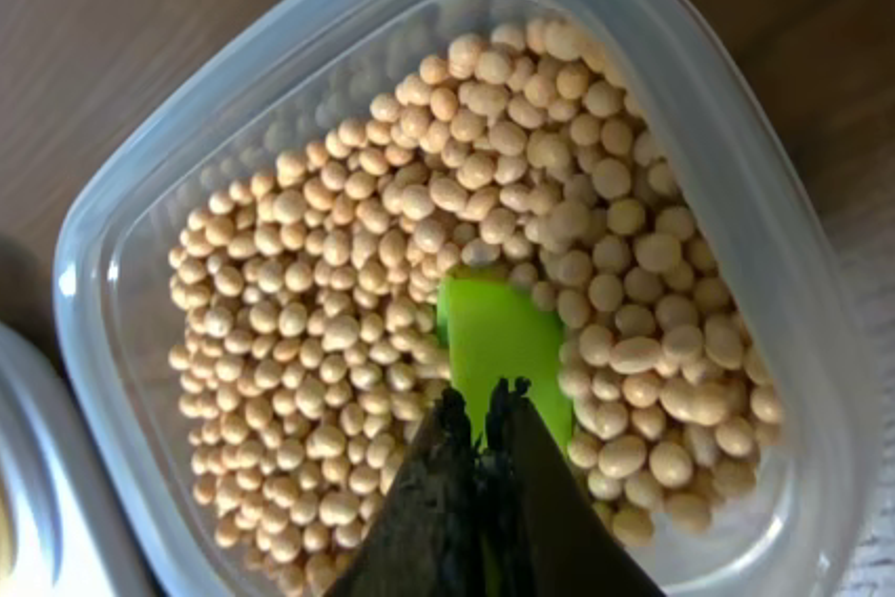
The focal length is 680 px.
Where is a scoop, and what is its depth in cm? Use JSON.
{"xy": [501, 337], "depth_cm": 12.1}
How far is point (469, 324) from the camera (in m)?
0.123
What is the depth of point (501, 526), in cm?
7.4
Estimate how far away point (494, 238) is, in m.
0.124
